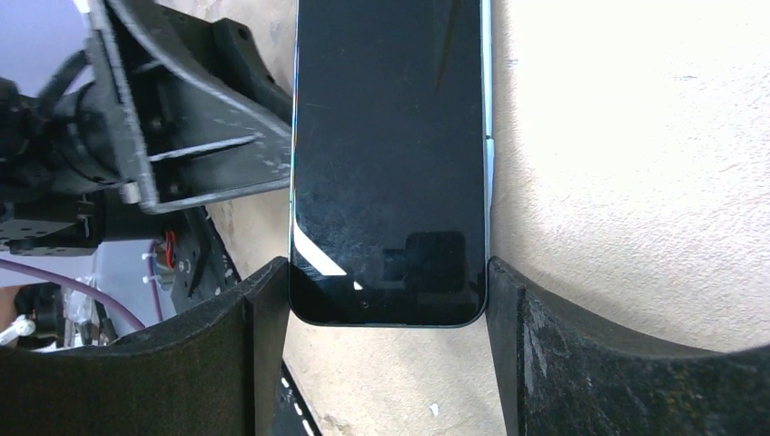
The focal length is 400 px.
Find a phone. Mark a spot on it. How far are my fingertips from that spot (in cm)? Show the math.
Where the fingertips would meet: at (388, 264), depth ≈ 15.0 cm
Phone: at (389, 242), depth ≈ 14.0 cm
Forward = object depth − fingertip depth = 14.0 − 15.0 = -1.0 cm
Right of the fingertips ≈ 0.0 cm
Down from the fingertips ≈ -0.9 cm
Total distance = √(forward² + right² + down²) = √((-1.0)² + 0.0² + (-0.9)²) = 1.3 cm
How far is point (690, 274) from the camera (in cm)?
11.1
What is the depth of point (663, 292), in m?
0.116
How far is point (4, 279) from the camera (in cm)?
78.5
